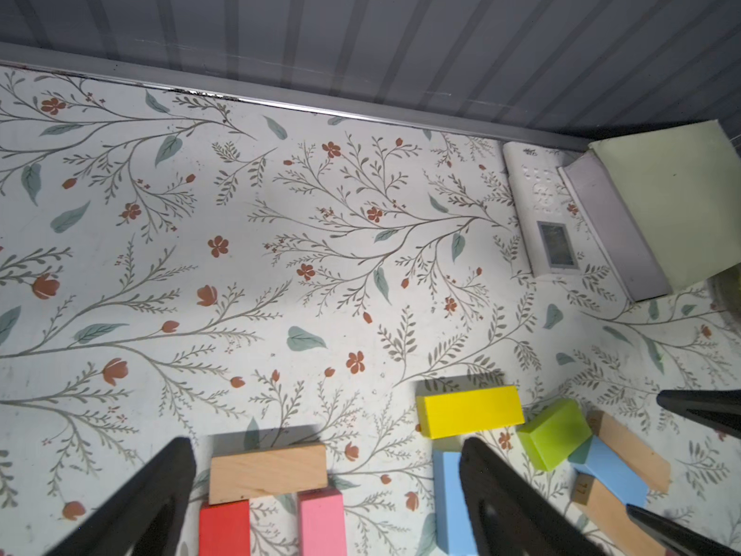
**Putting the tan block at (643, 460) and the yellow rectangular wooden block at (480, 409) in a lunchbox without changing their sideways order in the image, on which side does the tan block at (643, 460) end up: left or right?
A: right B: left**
A

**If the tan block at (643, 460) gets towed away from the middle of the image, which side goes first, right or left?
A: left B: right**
B

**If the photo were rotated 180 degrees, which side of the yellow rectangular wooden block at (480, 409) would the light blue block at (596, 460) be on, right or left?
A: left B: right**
A

